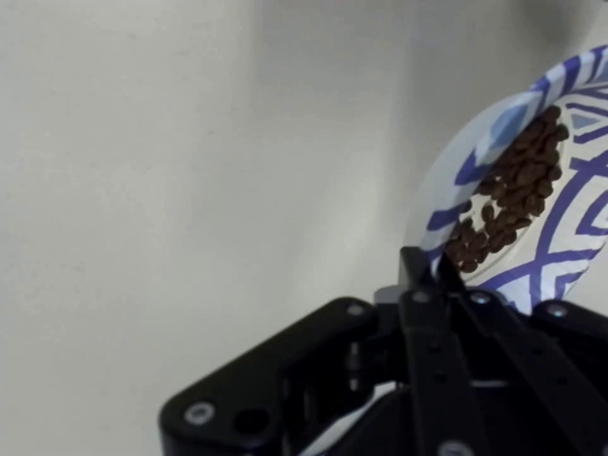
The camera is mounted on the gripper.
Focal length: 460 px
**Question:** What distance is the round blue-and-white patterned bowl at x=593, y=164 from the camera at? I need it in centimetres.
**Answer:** Around 18.5 centimetres.

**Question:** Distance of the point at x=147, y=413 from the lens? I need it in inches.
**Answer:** Roughly 9.0 inches from the viewpoint.

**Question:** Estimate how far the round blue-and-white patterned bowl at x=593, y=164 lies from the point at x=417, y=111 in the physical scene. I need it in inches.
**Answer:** It's about 3.2 inches.

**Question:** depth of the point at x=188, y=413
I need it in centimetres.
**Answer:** Estimated at 8.6 centimetres.

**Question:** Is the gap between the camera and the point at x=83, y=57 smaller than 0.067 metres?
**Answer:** no

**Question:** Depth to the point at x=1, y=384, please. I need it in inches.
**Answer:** Around 7.1 inches.

